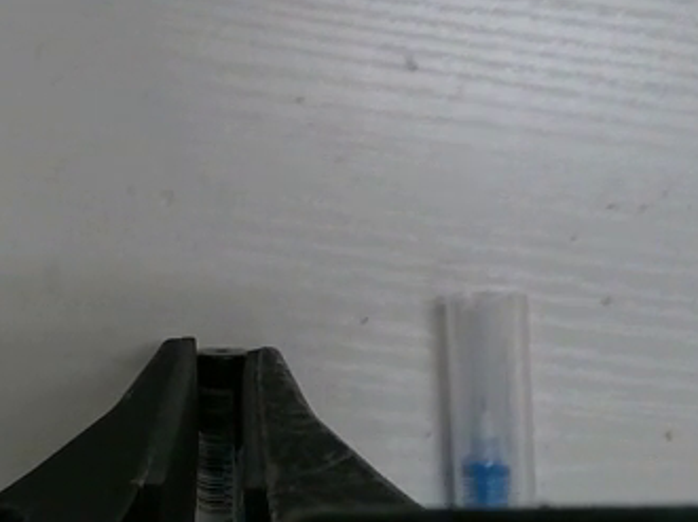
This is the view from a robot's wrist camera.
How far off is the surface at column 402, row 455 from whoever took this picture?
About 155 millimeters.

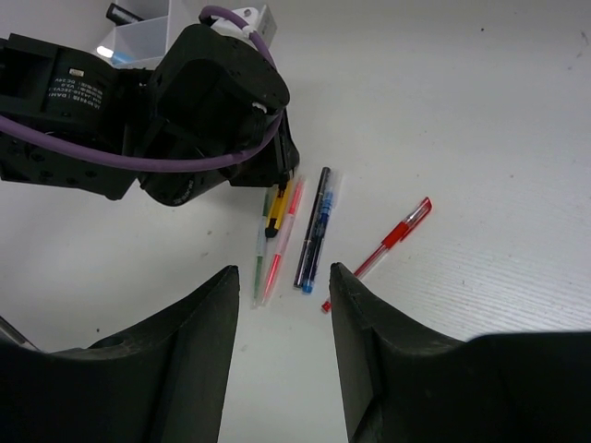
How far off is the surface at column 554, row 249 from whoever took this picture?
About 308 millimeters.

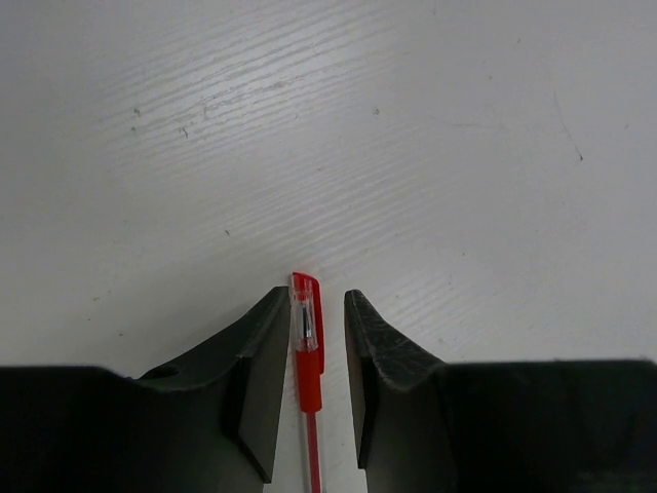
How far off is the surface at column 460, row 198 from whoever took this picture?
About 201 millimeters.

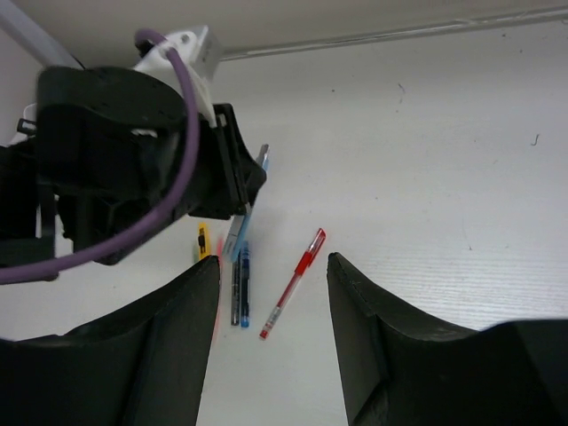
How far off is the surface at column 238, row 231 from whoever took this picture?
About 376 millimeters.

